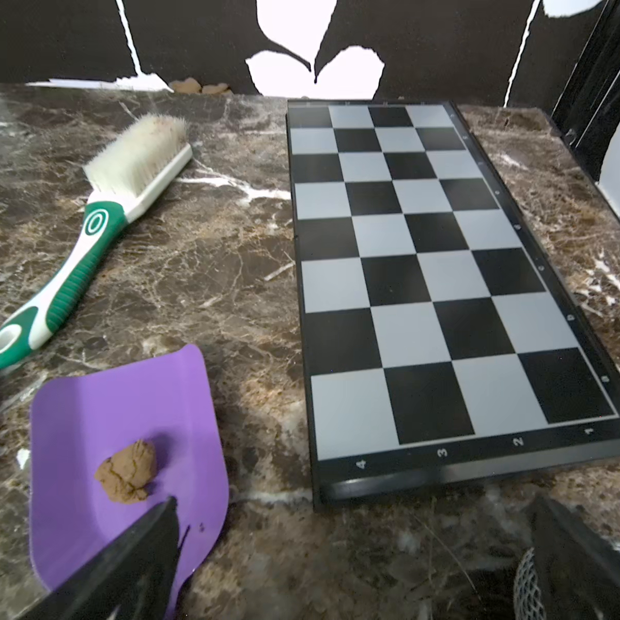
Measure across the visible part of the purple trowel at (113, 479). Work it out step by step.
Physical size ≈ 7.1 cm
Endpoints: (32, 479), (227, 481)
Size in the image = √((227 - 32)² + (481 - 479)²) = 195 px
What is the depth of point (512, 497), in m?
0.157
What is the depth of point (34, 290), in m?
0.201
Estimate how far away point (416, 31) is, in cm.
34.2
